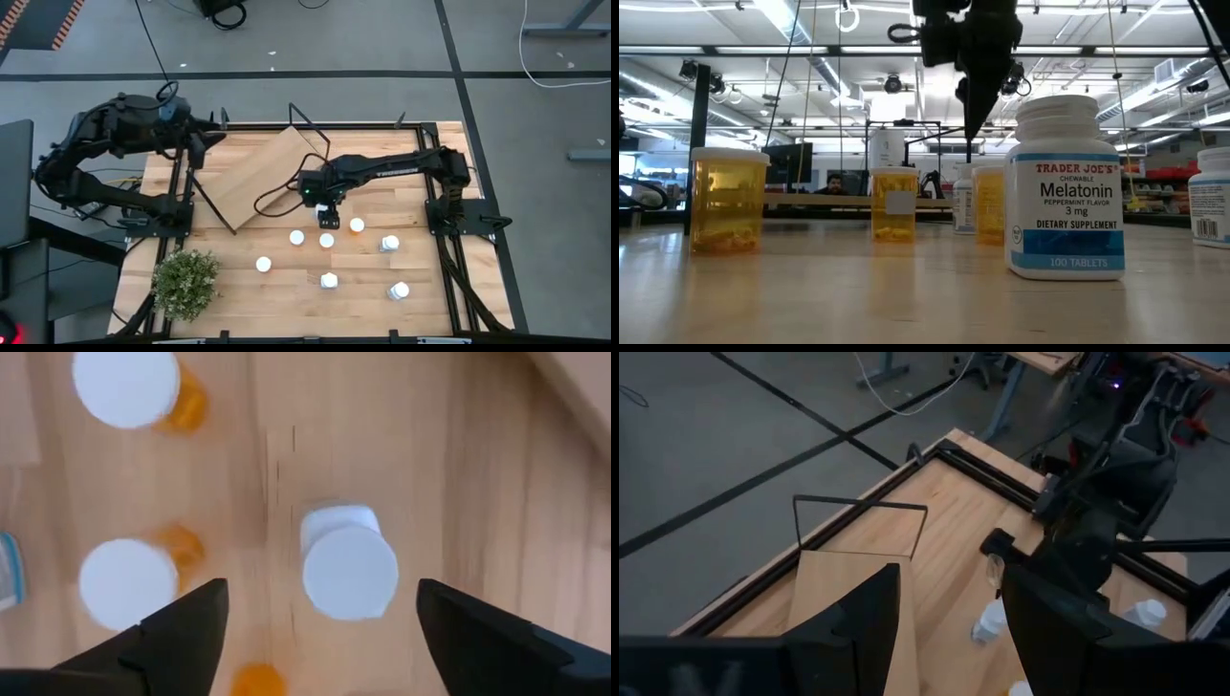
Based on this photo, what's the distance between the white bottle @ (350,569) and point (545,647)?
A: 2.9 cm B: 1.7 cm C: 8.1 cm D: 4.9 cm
C
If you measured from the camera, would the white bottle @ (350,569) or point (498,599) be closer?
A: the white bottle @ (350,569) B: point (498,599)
A
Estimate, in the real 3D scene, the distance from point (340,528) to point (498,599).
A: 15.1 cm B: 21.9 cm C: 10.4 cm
A
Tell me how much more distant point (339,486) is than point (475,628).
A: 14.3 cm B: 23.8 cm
A
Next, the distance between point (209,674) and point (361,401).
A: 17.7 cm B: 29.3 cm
A
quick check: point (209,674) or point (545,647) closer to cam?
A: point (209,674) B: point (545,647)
B
